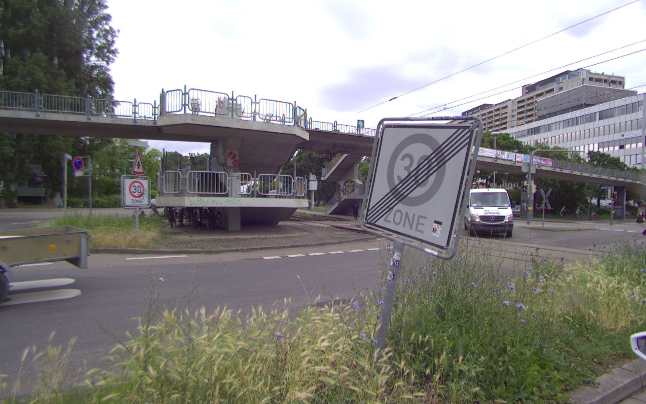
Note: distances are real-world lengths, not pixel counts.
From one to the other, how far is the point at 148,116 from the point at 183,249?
12.7 m

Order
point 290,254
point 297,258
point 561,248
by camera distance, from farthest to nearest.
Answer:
point 561,248 → point 290,254 → point 297,258

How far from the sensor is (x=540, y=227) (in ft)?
61.3

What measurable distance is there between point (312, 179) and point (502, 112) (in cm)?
4810

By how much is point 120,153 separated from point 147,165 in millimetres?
6071

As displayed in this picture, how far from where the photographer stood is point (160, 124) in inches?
485

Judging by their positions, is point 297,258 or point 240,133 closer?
point 297,258

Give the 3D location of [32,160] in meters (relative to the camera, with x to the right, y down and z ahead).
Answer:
(-38.61, -5.60, 43.61)

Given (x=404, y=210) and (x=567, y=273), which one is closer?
(x=404, y=210)

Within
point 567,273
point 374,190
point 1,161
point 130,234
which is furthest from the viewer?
point 1,161

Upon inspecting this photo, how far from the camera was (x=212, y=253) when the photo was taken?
30.2 feet

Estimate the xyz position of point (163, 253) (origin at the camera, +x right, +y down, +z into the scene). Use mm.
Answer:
(-4360, 1265, 8927)

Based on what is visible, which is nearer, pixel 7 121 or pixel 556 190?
pixel 7 121

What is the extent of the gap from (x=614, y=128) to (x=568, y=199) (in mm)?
38807

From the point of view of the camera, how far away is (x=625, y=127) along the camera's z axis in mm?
76733

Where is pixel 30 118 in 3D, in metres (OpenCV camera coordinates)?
(-15.51, -4.35, 17.44)

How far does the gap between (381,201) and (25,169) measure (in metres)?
47.4

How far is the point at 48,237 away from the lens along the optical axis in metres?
4.70

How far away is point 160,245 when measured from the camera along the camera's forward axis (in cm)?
965

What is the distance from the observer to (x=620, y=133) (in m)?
77.7

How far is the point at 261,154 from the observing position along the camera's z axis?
53.7 ft

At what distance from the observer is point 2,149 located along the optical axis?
31283 millimetres

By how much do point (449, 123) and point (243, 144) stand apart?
14.1m
